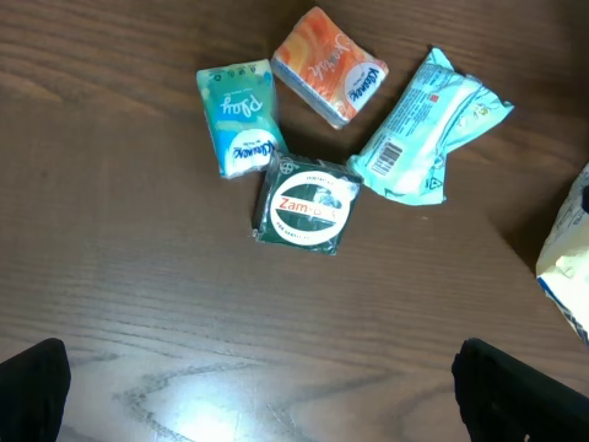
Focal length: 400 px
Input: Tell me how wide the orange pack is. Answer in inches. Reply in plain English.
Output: A grasp on the orange pack requires a jaw opening of about 2.8 inches.
